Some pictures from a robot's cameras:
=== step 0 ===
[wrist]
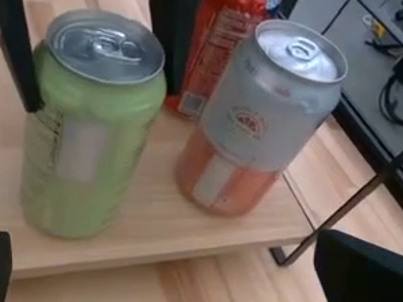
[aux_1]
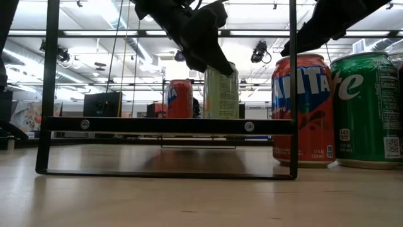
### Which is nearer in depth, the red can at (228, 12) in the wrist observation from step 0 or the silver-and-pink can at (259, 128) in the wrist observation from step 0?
the silver-and-pink can

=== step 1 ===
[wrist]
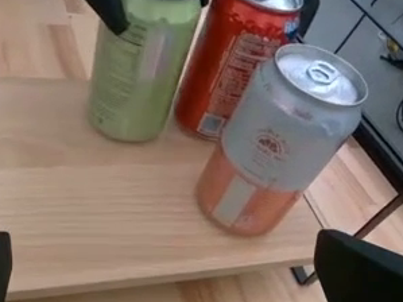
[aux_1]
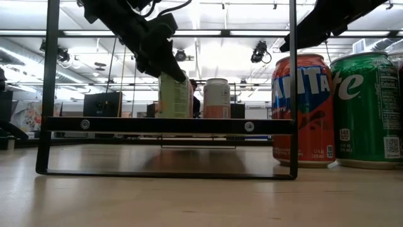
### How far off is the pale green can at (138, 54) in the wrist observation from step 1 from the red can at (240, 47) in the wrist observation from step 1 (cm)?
7.4 centimeters

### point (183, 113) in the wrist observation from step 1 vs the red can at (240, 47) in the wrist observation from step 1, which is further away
point (183, 113) in the wrist observation from step 1

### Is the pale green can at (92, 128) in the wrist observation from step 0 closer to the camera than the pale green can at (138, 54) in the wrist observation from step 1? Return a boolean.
true

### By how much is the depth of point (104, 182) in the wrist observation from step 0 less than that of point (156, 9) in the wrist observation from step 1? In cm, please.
4.8 centimeters

